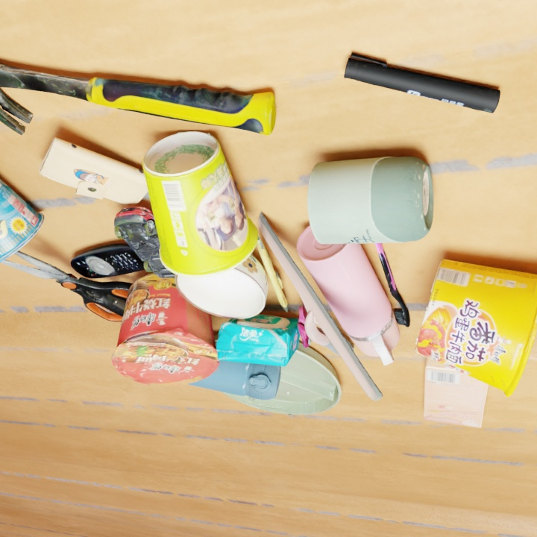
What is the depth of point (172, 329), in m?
0.85
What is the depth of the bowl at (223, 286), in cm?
83.6
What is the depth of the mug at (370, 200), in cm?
67.4
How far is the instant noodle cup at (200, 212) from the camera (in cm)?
71.5
